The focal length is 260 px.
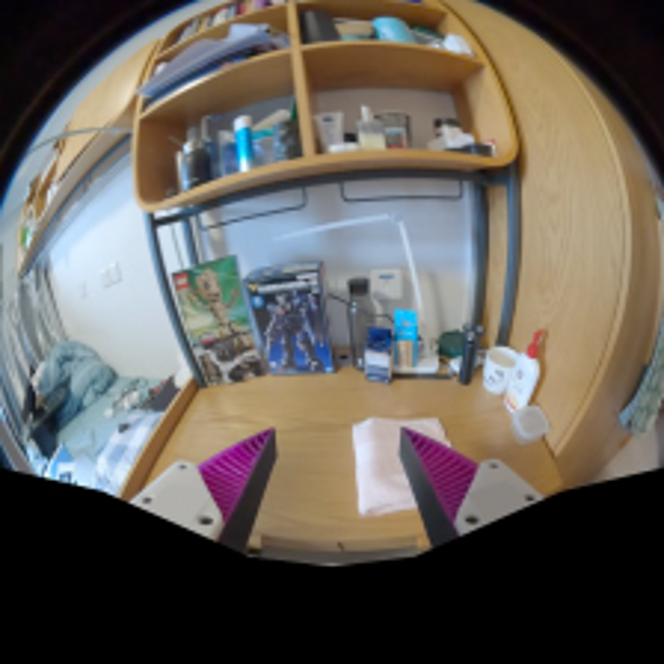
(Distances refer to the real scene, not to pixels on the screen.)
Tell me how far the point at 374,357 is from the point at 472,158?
0.509m

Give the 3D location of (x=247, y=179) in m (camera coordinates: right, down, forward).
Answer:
(-0.161, -0.287, 0.411)

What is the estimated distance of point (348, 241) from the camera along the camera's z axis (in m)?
0.727

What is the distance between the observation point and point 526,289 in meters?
0.477

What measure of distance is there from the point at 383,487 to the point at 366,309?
0.427 meters

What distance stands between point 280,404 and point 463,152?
743 millimetres

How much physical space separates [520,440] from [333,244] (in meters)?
0.710

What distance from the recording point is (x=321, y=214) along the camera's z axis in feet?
2.287

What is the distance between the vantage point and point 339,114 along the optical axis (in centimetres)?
38.3

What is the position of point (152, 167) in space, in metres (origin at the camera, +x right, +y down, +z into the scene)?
(-0.471, -0.428, 0.439)

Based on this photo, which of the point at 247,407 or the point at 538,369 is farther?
the point at 247,407

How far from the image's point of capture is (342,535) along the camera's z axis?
32.7cm

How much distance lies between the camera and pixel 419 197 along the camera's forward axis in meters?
0.642

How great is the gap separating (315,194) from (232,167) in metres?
0.292

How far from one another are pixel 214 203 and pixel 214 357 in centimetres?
43.7

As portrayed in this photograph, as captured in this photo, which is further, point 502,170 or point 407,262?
point 407,262

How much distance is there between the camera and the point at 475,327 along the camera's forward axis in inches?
21.27

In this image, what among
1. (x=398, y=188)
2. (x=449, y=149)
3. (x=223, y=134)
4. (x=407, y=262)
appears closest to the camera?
(x=223, y=134)

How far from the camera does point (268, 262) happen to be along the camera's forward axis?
774mm

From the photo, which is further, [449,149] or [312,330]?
[312,330]

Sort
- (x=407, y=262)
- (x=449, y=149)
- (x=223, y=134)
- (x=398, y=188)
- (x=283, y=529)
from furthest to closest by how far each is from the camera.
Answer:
(x=407, y=262), (x=398, y=188), (x=449, y=149), (x=223, y=134), (x=283, y=529)

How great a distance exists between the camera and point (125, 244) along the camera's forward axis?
763 millimetres

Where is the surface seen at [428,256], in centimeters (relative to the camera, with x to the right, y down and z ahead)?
(28.8, -22.5, 72.2)
